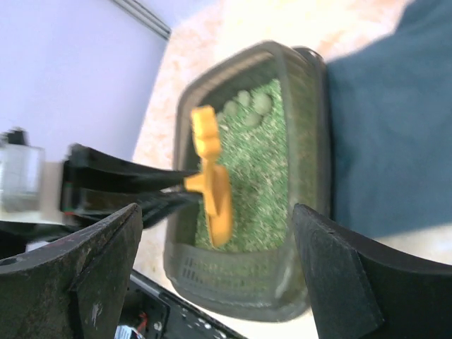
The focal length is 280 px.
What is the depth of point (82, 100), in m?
0.762
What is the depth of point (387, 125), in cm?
30.0
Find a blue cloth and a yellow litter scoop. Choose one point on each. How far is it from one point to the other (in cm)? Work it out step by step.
Blue cloth: at (391, 87), depth ≈ 29.7 cm
Yellow litter scoop: at (210, 183), depth ≈ 28.3 cm
Gap across the image ≈ 22.0 cm
Depth gap = 29.7 - 28.3 = 1.4 cm
Straight-line distance = √(gap across the image² + depth gap²) = √(22.0² + 1.4²) = 22.0 cm
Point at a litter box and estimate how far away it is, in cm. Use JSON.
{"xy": [258, 286], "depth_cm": 29.7}
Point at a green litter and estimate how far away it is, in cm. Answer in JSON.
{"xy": [253, 155], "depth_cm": 42.9}
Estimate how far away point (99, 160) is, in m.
0.257
